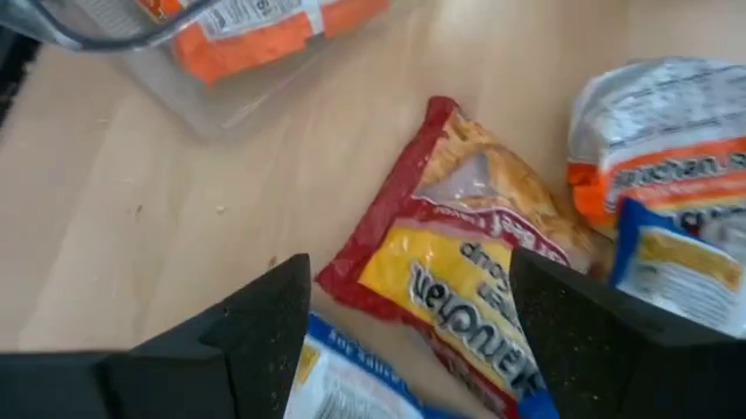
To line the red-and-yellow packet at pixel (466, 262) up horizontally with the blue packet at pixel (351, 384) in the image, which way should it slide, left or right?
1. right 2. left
2
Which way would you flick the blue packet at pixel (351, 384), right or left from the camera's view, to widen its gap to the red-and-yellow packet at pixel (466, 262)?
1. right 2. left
2
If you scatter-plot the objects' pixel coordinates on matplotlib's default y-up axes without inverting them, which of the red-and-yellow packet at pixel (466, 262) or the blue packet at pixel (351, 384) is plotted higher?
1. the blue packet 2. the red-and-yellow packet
1
